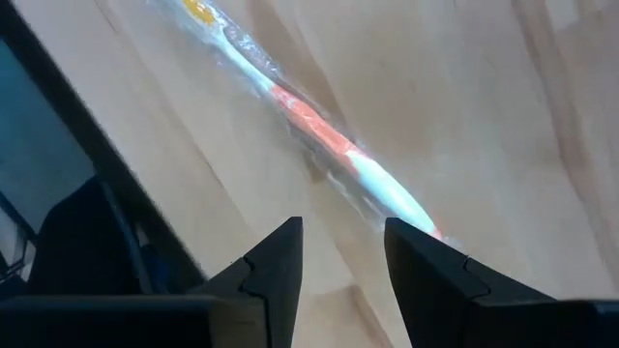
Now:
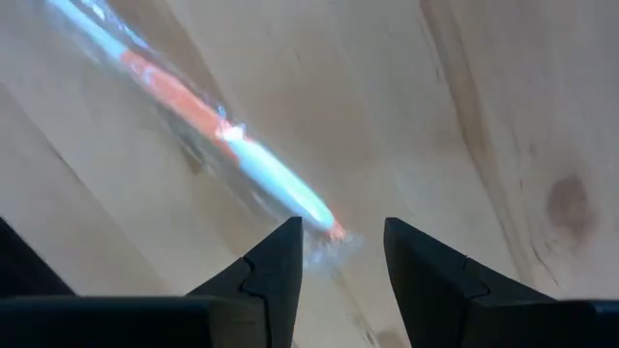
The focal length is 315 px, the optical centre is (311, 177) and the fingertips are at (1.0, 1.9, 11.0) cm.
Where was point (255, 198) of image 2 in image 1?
[368, 204]
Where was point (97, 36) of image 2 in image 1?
[255, 76]
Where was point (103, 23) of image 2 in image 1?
[259, 66]
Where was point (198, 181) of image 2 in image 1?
[318, 188]
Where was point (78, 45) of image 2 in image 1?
[239, 83]
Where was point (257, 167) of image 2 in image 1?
[375, 182]
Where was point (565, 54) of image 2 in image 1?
out of view
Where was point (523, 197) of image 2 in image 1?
out of view
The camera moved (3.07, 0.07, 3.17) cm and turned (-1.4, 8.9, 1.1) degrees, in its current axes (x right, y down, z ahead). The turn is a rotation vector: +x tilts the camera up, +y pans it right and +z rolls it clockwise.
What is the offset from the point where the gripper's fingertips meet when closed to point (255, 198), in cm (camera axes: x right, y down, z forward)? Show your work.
Match in image 1: (368, 204)
Lens distortion: small
With the camera's turn undone = (368, 204) rotated by (1.4, -8.9, -1.1) degrees = (319, 195)
Disparity in x = 319 - 255 = 64 px
Pixels from centre = 319 - 311 = 8 px
Depth = (focal length × move right - pixels from centre × move ahead) / disparity = (315 × 3.07 - 8 × 3.17) / 64 = (967.05 - 25.36) / 64 = 941.69 / 64 = 14.7 cm
Right of the camera = (x - centre x) × depth / focal length = (255 - 311) × 14.7 / 315 = -2.6 cm
Down from the camera = (y - centre y) × depth / focal length = (198 - 177) × 14.7 / 315 = 1.0 cm
From the fingertips = (right, down, depth) - fingertips = (-2.6, 1.0, 14.7) - (1.0, 1.9, 11.0) = (-3.6, -0.9, 3.7) cm
Between the fingers? no
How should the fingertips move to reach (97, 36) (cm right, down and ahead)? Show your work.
Match in image 1: (255, 76)
Lens distortion: small
With the camera's turn undone = (255, 76) rotated by (1.4, -8.9, -1.1) degrees = (200, 65)
Disparity in x = 200 - 97 = 103 px
Pixels from centre = 200 - 311 = -111 px
Depth = (focal length × move right - pixels from centre × move ahead) / disparity = (315 × 3.07 - (-111) × 3.17) / 103 = (967.05 - (-351.87)) / 103 = 1318.92 / 103 = 12.8 cm
Right of the camera ≈ -8.9 cm
Down from the camera ≈ -5.8 cm
From the fingertips = (right, down, depth) - fingertips = (-8.9, -5.8, 12.8) - (1.0, 1.9, 11.0) = (-9.9, -7.7, 1.8) cm
Between the fingers? no
